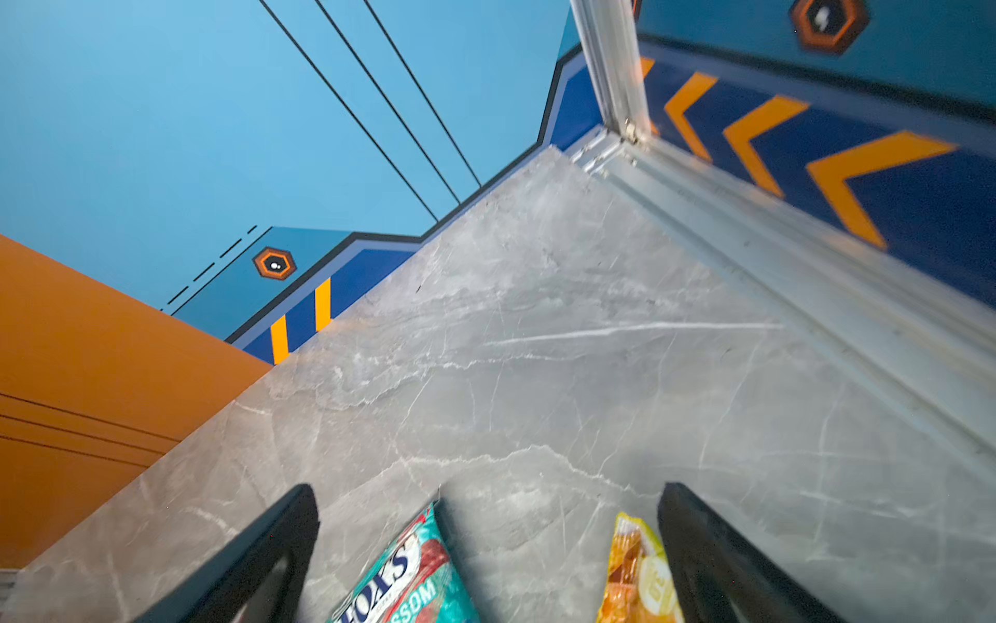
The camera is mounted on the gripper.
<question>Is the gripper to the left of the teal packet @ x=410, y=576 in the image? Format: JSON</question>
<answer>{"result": false}</answer>
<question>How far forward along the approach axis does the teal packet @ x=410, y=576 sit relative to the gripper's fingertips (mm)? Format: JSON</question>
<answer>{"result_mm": 71}</answer>
